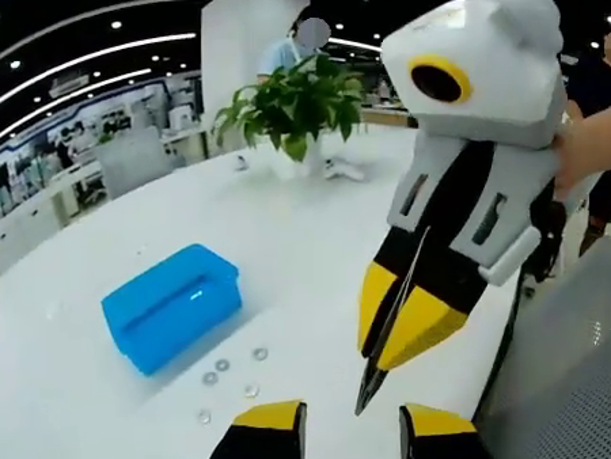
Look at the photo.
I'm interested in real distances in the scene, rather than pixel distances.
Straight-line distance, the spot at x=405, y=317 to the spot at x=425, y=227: 4.5 centimetres.
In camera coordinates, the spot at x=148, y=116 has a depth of 287.2 centimetres.
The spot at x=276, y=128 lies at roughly 68.3 centimetres from the camera.
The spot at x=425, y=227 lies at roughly 13.1 centimetres from the camera.
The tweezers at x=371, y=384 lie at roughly 13.2 centimetres from the camera.
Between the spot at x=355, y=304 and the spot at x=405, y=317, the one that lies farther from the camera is the spot at x=355, y=304.
